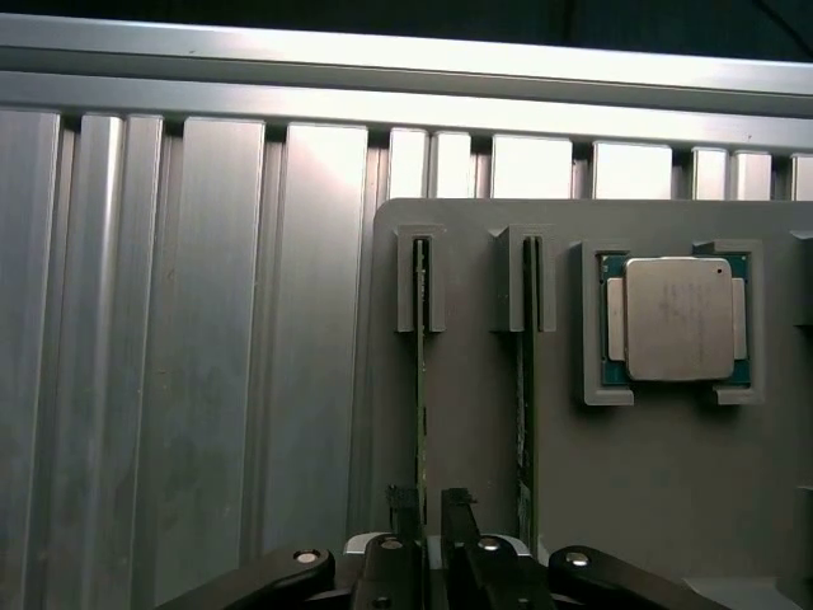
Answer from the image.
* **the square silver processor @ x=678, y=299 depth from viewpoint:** 6.7 inches.
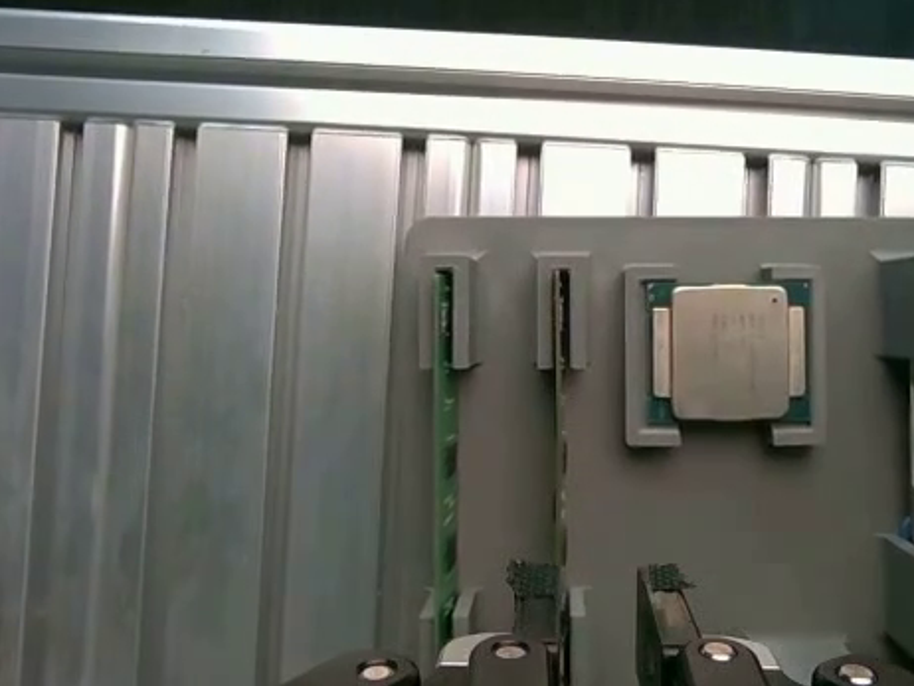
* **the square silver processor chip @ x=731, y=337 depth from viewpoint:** 9.8 inches.
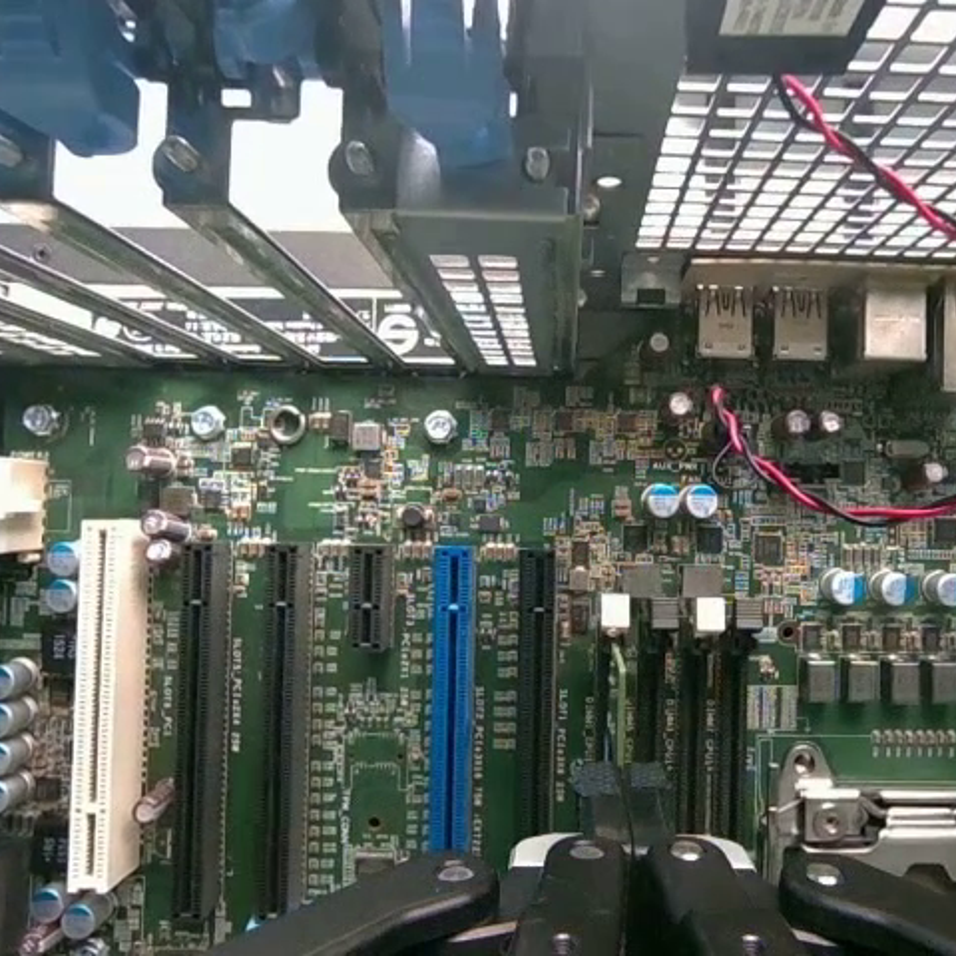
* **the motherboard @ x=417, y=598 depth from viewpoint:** 7.8 inches.
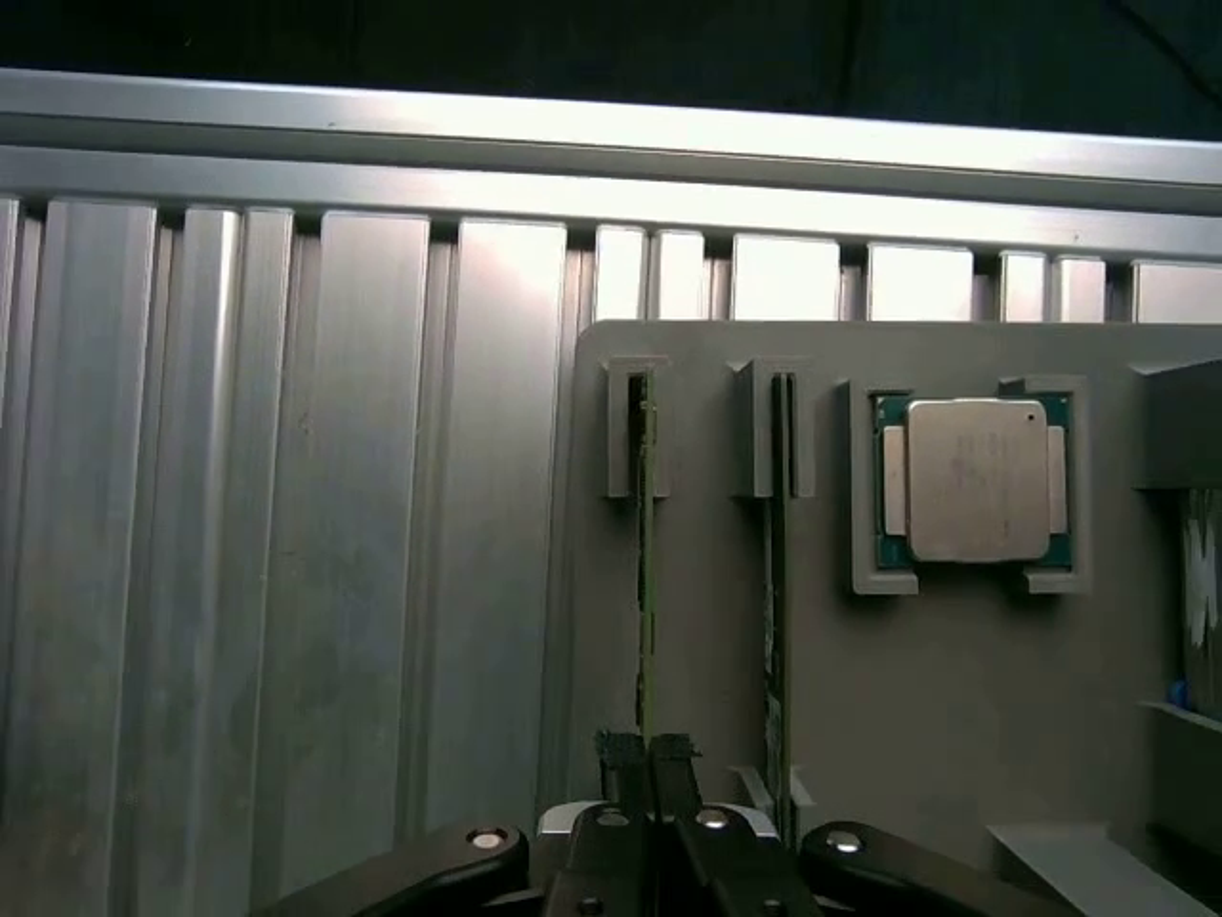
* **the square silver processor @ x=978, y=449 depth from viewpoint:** 7.7 inches.
